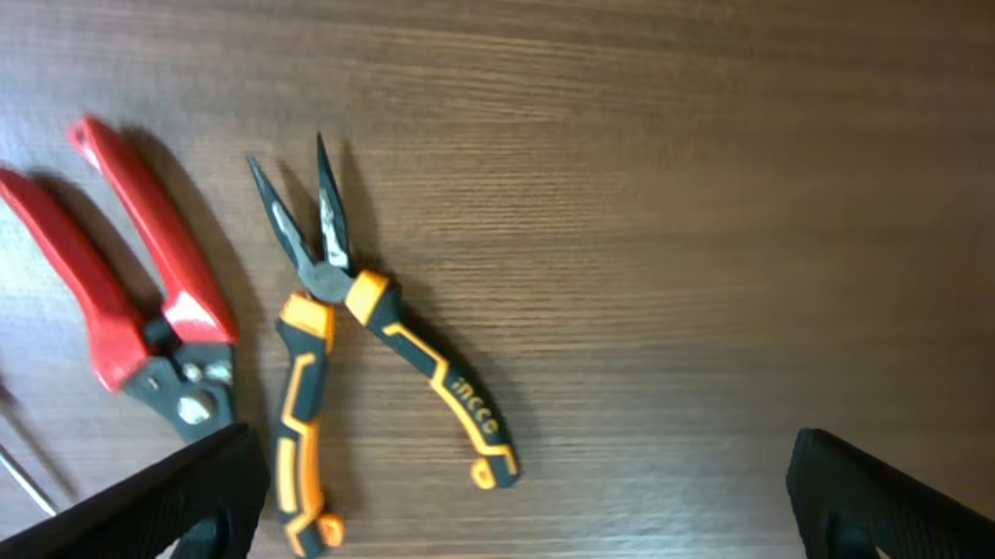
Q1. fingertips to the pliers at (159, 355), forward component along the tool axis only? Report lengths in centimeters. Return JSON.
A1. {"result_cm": 9.8}

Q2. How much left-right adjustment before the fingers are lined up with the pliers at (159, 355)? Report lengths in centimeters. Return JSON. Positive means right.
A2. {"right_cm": -14.1}

